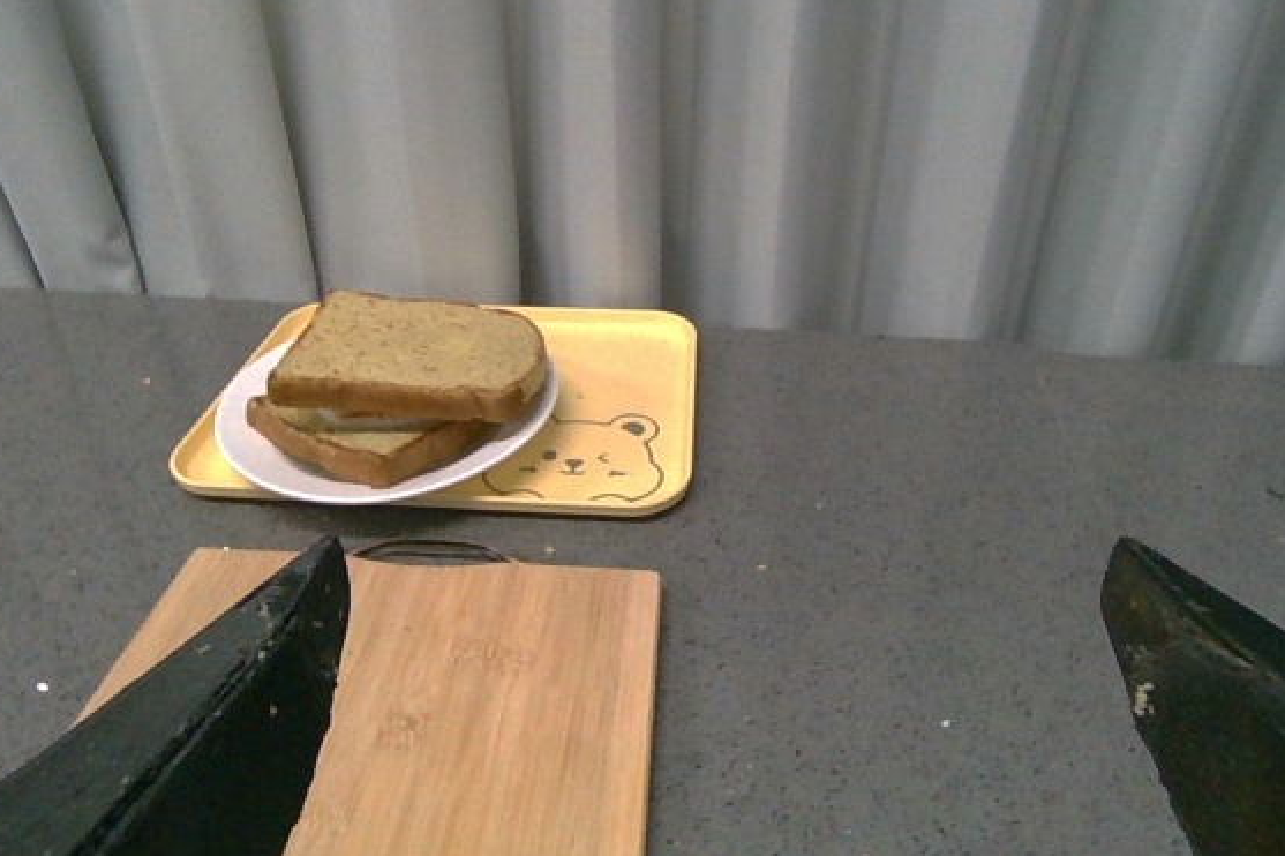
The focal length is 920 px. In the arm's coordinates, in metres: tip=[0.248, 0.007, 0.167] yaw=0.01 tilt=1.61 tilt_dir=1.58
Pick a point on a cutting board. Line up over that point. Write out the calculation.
Cutting board: at (483, 764)
Going straight down, the gripper lands: below the picture
Error right in the picture ≈ -0.073 m
Error up in the picture ≈ 0.163 m
Picture right, in the arm's axes = (cos(yaw), sin(yaw)) = (cos(0.01), sin(0.01)) = (1.000, 0.010)
Picture up, in the arm's axes = (-sin(yaw), cos(yaw)) = (-0.010, 1.000)
Move = error right × picture right + error up × picture up = -0.073 × (1.000, 0.010) + 0.163 × (-0.010, 1.000) = (-0.075, 0.162) m
New position = tip + move = (0.248, 0.007) + (-0.075, 0.162) = (0.173, 0.169) m
Distance to move = √((-0.075)² + 0.162²) = 0.179 m
Lined up already (within 0.02 m)? 0.179 ≥ 0.02, so no
